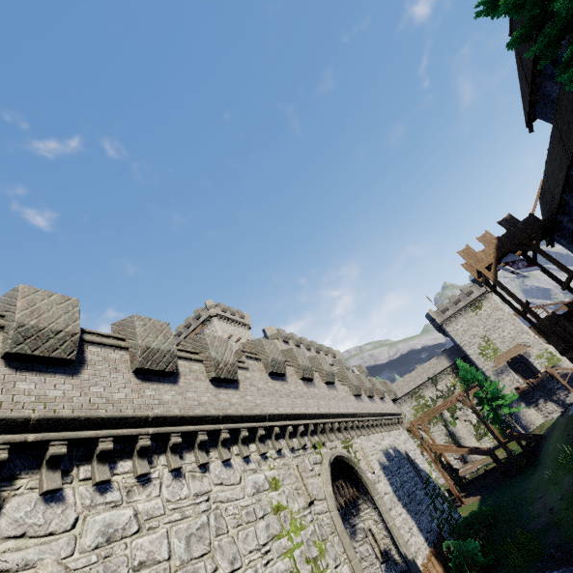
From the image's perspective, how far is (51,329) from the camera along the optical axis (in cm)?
705

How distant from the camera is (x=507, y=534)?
17.2 m

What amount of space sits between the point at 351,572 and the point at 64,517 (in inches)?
396

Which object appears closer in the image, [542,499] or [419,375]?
[542,499]

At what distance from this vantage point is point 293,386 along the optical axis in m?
15.8

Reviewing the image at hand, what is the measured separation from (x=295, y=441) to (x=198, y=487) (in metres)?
5.96

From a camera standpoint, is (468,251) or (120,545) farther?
(468,251)

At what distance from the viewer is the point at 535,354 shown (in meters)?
50.1

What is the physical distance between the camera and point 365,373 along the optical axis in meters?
44.0

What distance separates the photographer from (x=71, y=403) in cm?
685

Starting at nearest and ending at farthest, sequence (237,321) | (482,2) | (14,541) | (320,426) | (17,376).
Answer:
1. (14,541)
2. (17,376)
3. (482,2)
4. (320,426)
5. (237,321)

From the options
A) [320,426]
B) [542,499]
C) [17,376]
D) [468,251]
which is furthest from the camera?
[468,251]

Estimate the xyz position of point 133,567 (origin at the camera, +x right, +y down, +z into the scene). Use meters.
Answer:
(-3.11, 5.70, 6.29)

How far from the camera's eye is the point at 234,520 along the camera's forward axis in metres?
8.82

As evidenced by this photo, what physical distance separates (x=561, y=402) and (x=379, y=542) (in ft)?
157

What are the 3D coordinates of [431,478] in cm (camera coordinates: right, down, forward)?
(1151, 1533, 2539)

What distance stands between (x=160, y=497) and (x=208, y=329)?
151 feet

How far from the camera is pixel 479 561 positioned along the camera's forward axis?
48.3 ft

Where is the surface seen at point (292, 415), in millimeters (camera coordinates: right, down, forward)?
(225, 5711, 13903)

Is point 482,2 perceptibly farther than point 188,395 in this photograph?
Yes

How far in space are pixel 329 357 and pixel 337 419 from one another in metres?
32.6

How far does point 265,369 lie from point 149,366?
6.68m

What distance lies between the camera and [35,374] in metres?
6.64
